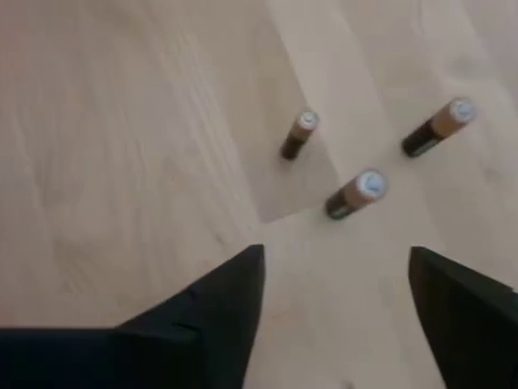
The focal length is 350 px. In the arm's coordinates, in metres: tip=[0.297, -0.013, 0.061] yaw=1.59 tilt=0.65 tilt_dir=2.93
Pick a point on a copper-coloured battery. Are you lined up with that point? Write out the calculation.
Copper-coloured battery: at (305, 124)
Where the gripper would land if lowered straight down: (305, 272)
Error right in the image ≈ -0.007 m
Error up in the image ≈ 0.058 m
Image right, in the arm's axes = (cos(yaw), sin(yaw)) = (cos(1.59), sin(1.59)) = (-0.019, 1.000)
Image up, in the arm's axes = (-sin(yaw), cos(yaw)) = (-1.000, -0.019)
Move = error right × image right + error up × image up = -0.007 × (-0.019, 1.000) + 0.058 × (-1.000, -0.019) = (-0.058, -0.008) m
Target = tip + move = (0.297, -0.013) + (-0.058, -0.008) = (0.239, -0.021) m
Length of the move = √((-0.058)² + (-0.008)²) = 0.059 m
Lined up (within 0.02 m)? 0.059 ≥ 0.02, so no
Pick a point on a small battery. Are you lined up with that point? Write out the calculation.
Small battery: at (453, 117)
Where the gripper would land if lowered straight down: (305, 272)
Error right in the image ≈ 0.062 m
Error up in the image ≈ 0.068 m
Image right, in the arm's axes = (cos(yaw), sin(yaw)) = (cos(1.59), sin(1.59)) = (-0.019, 1.000)
Image up, in the arm's axes = (-sin(yaw), cos(yaw)) = (-1.000, -0.019)
Move = error right × image right + error up × image up = 0.062 × (-0.019, 1.000) + 0.068 × (-1.000, -0.019) = (-0.069, 0.061) m
Target = tip + move = (0.297, -0.013) + (-0.069, 0.061) = (0.228, 0.048) m
Length of the move = √((-0.069)² + 0.061²) = 0.092 m
Lined up (within 0.02 m)? 0.092 ≥ 0.02, so no
